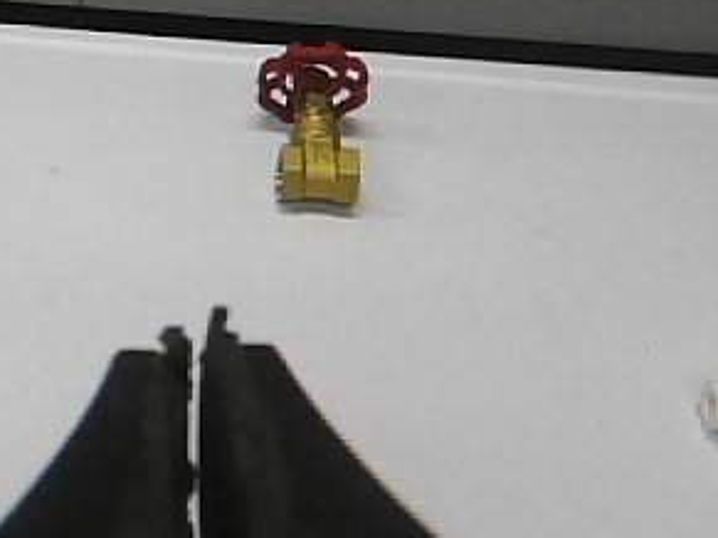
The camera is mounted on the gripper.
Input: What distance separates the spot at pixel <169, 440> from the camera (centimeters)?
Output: around 10.6 centimeters
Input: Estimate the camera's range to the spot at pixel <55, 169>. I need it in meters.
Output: around 0.518 meters
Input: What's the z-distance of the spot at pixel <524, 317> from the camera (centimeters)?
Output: around 49.9 centimeters
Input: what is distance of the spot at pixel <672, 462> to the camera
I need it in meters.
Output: around 0.456 meters
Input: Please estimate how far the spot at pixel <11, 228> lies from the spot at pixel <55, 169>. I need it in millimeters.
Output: around 43 millimeters
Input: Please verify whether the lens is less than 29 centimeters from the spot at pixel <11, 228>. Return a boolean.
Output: false
